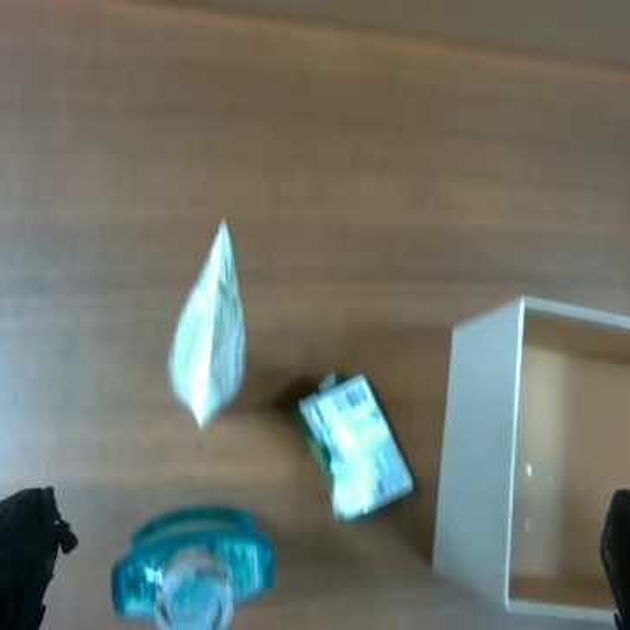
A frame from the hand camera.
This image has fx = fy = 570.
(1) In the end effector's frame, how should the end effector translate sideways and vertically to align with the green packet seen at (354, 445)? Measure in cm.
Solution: right 1.5 cm and down 18.1 cm
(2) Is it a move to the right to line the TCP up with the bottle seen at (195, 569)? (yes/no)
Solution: no
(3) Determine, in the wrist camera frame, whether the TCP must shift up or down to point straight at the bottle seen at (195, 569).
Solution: down
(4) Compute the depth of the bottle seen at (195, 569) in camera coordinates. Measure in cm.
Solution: about 22.7 cm
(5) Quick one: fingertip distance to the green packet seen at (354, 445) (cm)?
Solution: about 30.4 cm
